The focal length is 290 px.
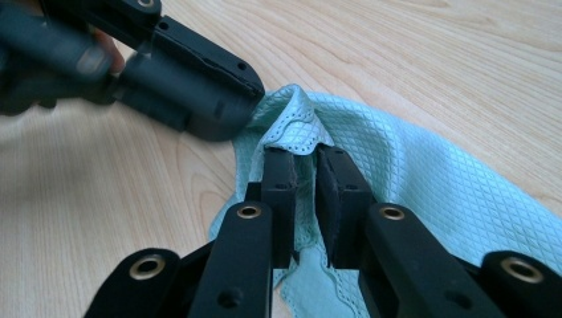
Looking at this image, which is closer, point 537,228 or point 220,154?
point 537,228

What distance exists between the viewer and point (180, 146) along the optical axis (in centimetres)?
18.8

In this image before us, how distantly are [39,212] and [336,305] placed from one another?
0.189m

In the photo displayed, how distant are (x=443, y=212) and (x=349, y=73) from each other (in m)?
0.112

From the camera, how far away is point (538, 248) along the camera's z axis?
0.100 metres

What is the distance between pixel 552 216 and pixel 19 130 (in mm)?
344

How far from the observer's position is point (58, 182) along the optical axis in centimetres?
19.2

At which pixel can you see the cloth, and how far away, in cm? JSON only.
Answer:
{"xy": [423, 164], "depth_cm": 12.9}

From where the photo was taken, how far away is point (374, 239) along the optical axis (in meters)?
0.065

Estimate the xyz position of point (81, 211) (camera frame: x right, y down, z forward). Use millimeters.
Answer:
(-121, 31, 174)

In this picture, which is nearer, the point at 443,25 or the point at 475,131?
the point at 475,131

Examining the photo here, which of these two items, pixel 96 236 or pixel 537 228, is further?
pixel 96 236

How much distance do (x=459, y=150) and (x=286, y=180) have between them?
98 millimetres

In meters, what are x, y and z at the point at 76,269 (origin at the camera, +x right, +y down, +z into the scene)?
(-0.109, 0.059, 0.152)

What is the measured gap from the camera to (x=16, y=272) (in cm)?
15.9

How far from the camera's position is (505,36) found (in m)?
0.188

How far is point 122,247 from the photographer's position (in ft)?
0.507

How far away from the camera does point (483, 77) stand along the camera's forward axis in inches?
6.78
